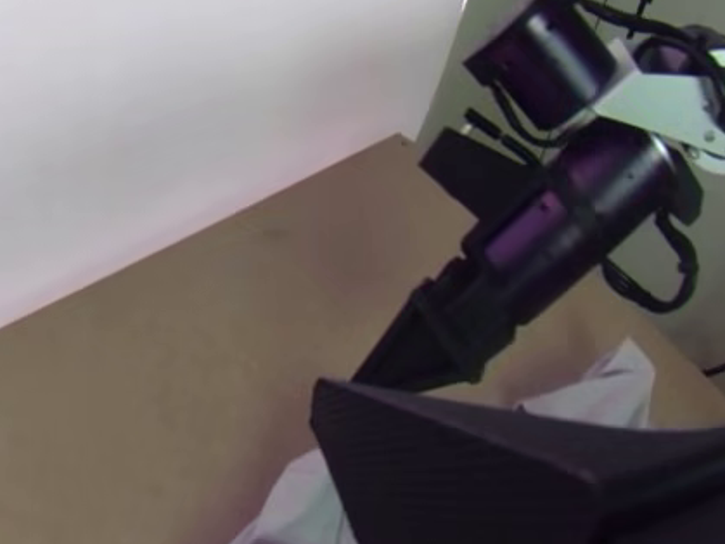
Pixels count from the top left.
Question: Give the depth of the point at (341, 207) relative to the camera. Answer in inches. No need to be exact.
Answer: about 24 in

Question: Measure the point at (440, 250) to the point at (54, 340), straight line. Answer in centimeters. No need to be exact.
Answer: about 39 cm

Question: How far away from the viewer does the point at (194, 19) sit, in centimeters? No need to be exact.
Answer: about 40 cm

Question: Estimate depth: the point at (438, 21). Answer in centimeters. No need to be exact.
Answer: about 85 cm

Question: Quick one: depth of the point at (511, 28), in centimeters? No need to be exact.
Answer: about 24 cm

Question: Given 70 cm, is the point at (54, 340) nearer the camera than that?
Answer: yes

